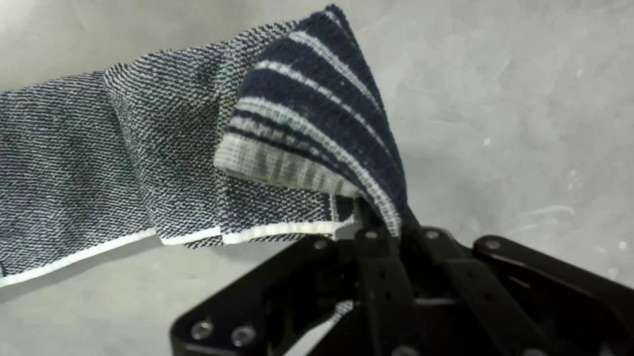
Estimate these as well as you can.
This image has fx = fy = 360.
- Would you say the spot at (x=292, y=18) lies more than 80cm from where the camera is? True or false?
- False
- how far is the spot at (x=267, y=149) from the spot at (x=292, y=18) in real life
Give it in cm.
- ~22.8cm
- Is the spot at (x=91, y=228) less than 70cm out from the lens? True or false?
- True
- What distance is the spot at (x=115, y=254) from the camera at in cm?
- 33.6cm from the camera.
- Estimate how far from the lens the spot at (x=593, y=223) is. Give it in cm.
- It's 41.0cm away.
